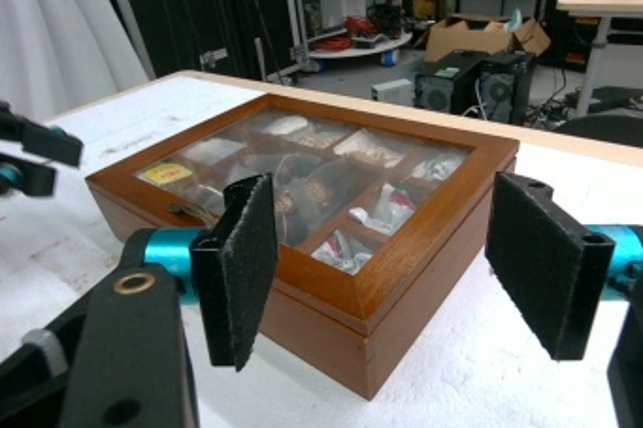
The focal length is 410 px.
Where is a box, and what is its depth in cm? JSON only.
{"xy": [466, 32], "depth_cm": 224.9}
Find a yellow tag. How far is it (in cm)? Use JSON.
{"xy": [166, 174], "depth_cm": 31.4}
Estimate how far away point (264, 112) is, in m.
0.39
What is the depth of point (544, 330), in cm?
8.5
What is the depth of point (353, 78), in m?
2.66
